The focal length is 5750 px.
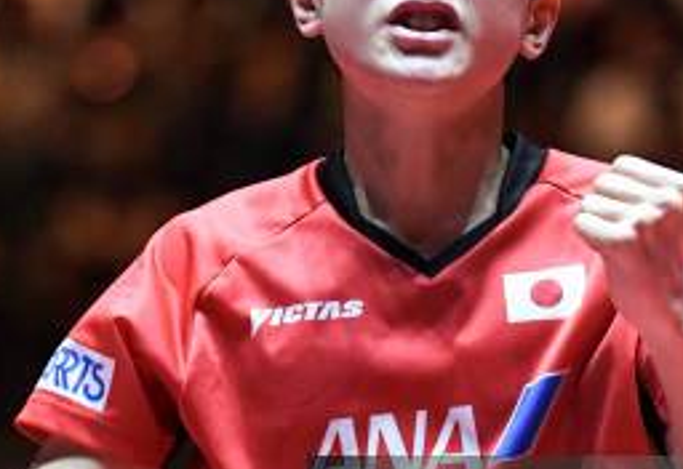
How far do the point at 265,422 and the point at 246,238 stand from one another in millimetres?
283

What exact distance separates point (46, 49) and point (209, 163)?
196cm

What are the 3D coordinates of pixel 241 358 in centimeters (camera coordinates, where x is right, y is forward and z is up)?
(-10, 552, -12)

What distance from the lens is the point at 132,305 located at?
18.5ft

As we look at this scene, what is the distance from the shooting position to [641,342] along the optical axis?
5.37 meters

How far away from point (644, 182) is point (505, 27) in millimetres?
454

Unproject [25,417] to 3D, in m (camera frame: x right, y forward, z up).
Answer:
(-0.31, 5.56, -0.18)

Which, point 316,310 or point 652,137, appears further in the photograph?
point 652,137

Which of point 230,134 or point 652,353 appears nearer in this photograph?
point 652,353

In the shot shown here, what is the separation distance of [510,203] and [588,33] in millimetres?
11808

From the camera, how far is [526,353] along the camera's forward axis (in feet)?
17.7

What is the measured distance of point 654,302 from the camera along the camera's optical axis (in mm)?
5011

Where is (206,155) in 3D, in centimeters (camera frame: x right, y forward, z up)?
(-40, 1693, 23)

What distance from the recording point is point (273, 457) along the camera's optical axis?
5451 millimetres

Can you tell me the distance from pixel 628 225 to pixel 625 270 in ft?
0.14

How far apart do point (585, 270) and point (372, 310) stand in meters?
0.21

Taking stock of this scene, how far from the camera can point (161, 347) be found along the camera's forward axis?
220 inches

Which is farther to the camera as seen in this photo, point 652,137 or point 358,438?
point 652,137

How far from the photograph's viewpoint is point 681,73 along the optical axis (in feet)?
55.5

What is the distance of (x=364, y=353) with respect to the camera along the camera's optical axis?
5.43m

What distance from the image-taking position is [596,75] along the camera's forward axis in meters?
16.8
